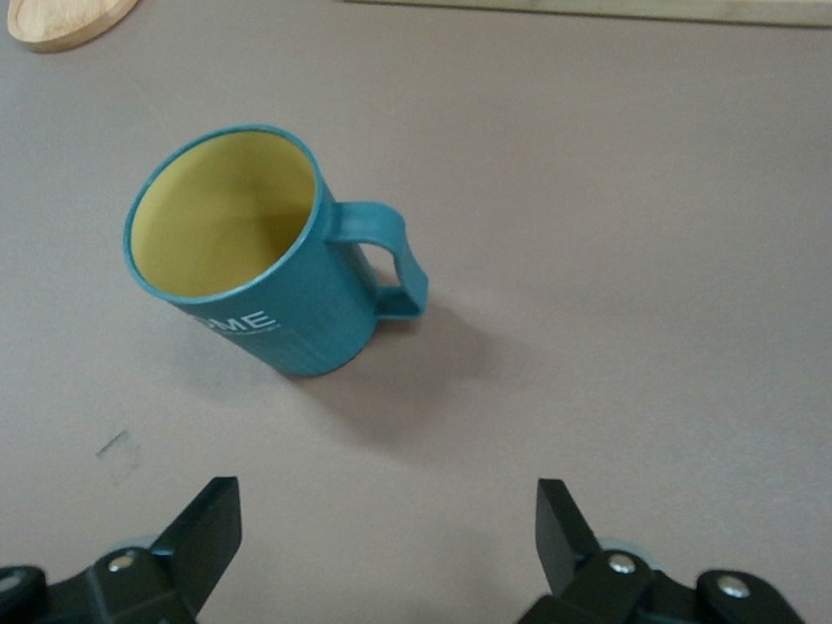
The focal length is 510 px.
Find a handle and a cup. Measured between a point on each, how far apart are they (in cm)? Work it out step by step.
Handle: at (362, 221), depth ~ 19.0 cm
Cup: at (241, 239), depth ~ 25.8 cm
Difference in the image plane ~ 7.0 cm
Depth difference = 25.8 - 19.0 = 6.8 cm
Total distance = sqrt(difference in the image plane**2 + depth difference**2) = sqrt(7.0**2 + 6.8**2) = 9.8 cm
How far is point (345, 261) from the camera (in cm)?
20.8
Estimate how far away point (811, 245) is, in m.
0.234
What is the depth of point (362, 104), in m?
0.336
